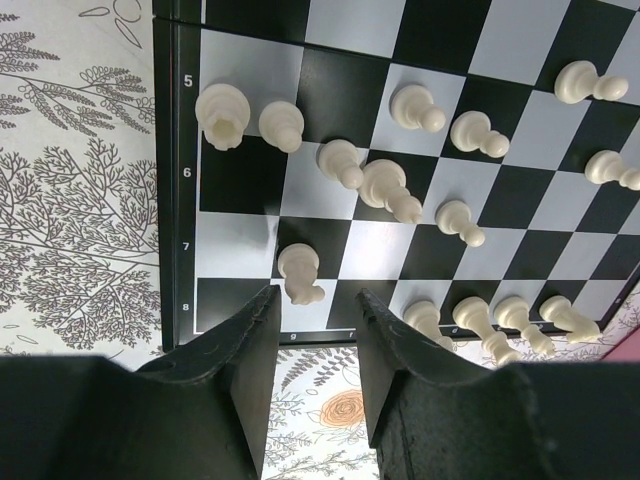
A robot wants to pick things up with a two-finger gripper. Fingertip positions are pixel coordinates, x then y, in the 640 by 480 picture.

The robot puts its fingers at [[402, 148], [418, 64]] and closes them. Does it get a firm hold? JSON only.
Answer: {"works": true}

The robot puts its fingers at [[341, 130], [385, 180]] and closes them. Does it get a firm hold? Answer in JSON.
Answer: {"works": false, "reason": "misses"}

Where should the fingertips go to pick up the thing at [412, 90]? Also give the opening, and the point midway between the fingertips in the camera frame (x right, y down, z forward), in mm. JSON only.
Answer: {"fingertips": [[389, 136], [438, 75]], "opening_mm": 27, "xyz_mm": [34, -50, 142]}

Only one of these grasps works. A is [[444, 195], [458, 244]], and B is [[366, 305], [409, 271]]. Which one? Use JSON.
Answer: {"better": "A", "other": "misses"}

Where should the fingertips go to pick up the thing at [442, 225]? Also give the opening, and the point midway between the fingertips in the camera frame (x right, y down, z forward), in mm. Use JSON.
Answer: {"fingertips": [[433, 183], [475, 249]], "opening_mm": 46, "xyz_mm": [60, -11, 174]}

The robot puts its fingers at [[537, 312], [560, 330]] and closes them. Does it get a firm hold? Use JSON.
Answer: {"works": true}

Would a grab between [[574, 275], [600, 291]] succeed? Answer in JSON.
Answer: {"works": false, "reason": "misses"}

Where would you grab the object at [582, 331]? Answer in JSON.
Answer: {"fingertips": [[545, 331], [576, 292]]}

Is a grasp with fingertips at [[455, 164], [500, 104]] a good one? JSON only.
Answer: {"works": true}

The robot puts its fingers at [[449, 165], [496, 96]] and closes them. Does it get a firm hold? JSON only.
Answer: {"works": true}

